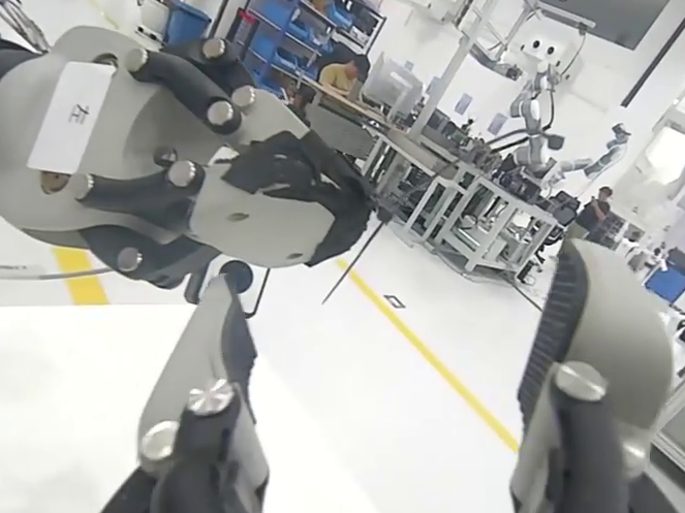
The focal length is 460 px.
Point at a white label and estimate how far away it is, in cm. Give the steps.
Pixel: (84, 82)
Edges: (49, 172), (91, 63)
Span in pixels = sqrt((91 - 49)^2 + (172 - 63)^2) = 117 px
True span: about 3.8 cm
Distance = focal length * true span / span in pixels = 460 * 3.8 / 117 = 14.9 cm
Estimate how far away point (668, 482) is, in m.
2.594
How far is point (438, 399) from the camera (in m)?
2.146
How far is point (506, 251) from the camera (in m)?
4.547
